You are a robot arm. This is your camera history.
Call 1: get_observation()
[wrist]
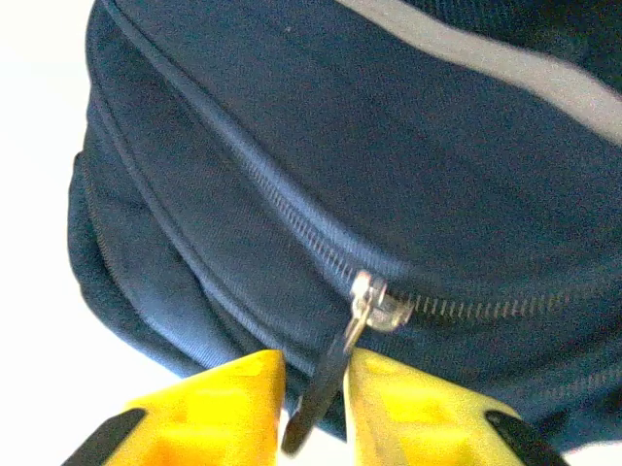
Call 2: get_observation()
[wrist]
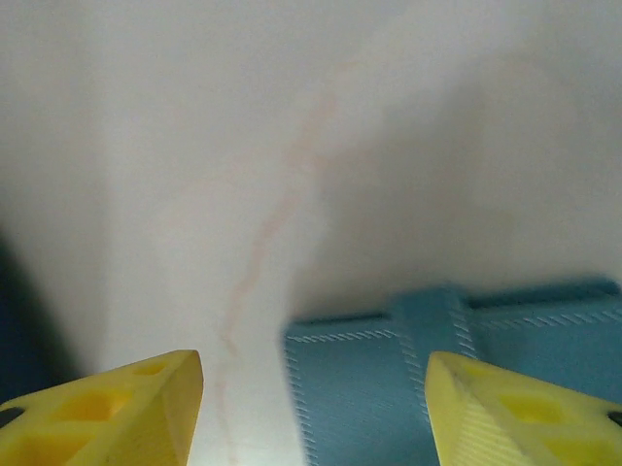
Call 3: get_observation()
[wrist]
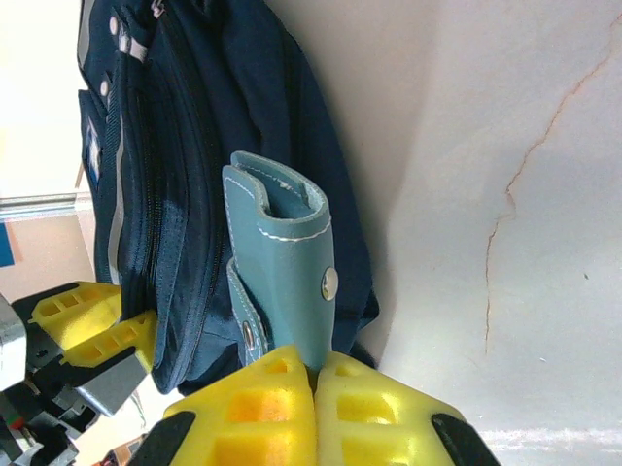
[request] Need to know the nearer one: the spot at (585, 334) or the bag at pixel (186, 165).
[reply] Looks like the spot at (585, 334).
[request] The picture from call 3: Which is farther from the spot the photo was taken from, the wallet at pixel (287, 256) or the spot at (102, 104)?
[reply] That's the spot at (102, 104).
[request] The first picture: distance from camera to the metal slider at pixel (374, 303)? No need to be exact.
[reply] Estimated at 3 inches.
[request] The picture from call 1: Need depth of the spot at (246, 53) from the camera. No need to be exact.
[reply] Roughly 4 inches.
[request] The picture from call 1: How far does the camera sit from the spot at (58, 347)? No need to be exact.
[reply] Around 10 inches.
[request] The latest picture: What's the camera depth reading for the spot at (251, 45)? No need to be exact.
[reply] 8 inches.
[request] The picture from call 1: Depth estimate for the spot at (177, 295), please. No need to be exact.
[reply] It's about 6 inches away.
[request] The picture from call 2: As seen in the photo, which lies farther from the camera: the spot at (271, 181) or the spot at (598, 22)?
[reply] The more distant is the spot at (271, 181).
